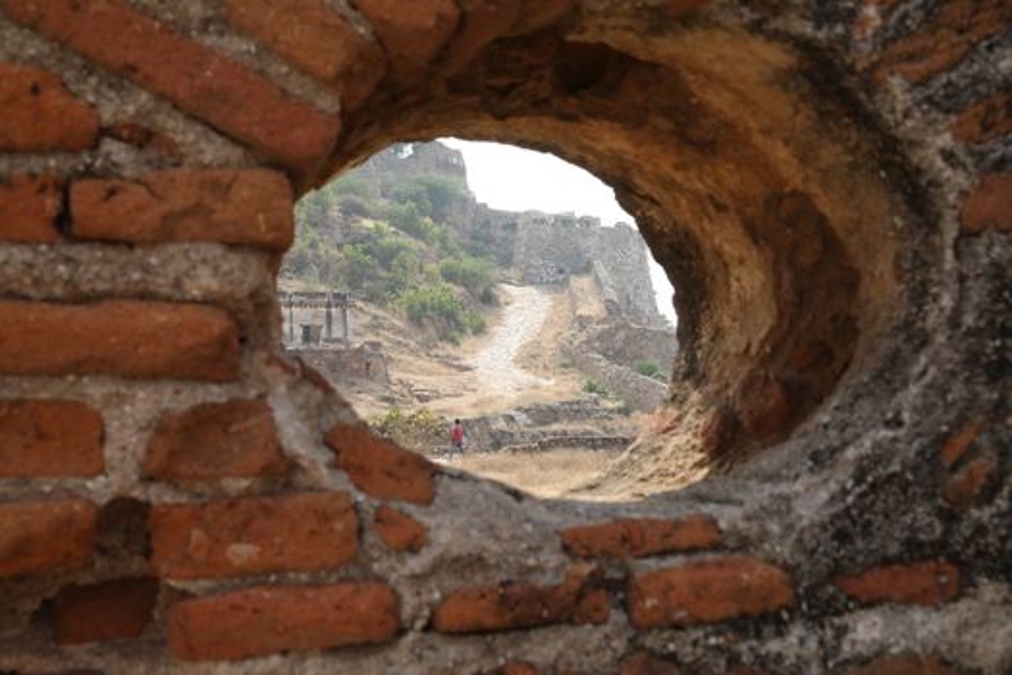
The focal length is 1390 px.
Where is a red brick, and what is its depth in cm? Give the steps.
Position in the image: (282, 620)
Opposite edges: (170, 631), (399, 610)
Size in pixels = sqrt((399 - 170)^2 + (631 - 610)^2) = 230 px
Real size: about 21.0 cm
Depth = focal length * real size / size in pixels = 1390 * 21.0 / 230 = 126.9 cm
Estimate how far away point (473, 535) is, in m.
1.28
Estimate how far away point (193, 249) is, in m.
1.27
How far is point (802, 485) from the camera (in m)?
1.31
